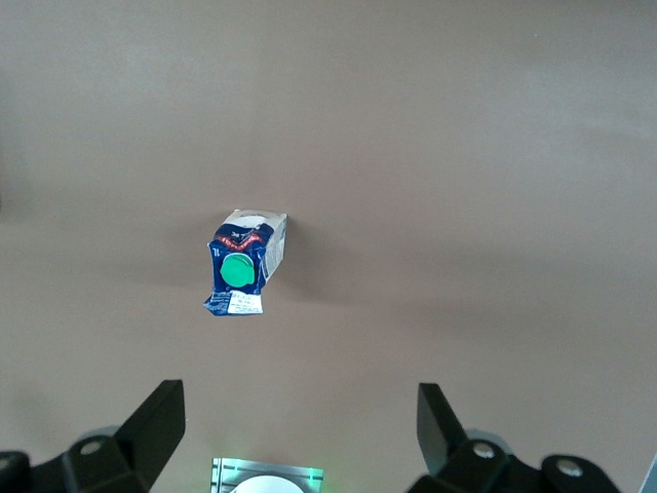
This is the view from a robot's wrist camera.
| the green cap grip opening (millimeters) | 35 |
